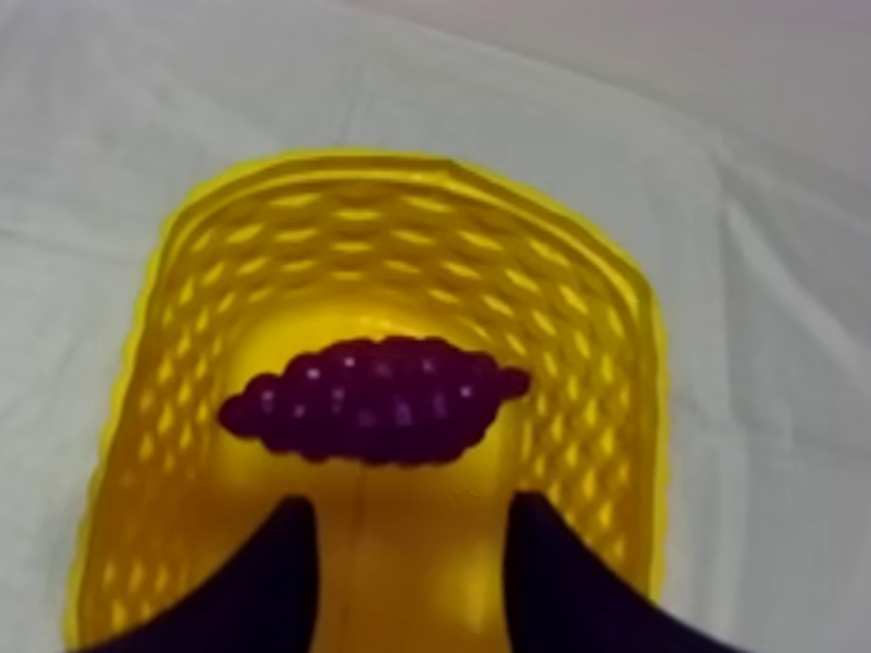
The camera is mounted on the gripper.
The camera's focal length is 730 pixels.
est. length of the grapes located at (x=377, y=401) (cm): 11.2
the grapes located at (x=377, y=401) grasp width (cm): 4.8
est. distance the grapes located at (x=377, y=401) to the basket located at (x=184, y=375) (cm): 7.2
